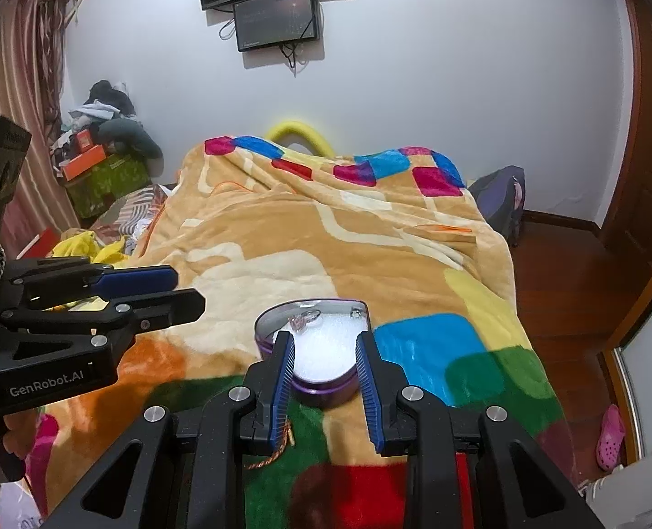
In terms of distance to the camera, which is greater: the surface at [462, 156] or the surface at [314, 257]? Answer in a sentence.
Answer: Between the surface at [462, 156] and the surface at [314, 257], the one lying at greater depth is the surface at [462, 156].
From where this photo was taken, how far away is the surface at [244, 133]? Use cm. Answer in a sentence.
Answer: The depth of the surface at [244, 133] is 138.7 centimetres.
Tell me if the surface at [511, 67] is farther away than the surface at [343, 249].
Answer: yes
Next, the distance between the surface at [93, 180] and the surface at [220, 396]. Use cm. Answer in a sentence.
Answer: In the real scene, the surface at [93, 180] and the surface at [220, 396] are separated by 175.6 centimetres, point to point.
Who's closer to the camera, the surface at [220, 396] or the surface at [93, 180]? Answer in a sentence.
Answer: Checking the surface at [220, 396] against the surface at [93, 180], the one with less depth is the surface at [220, 396].
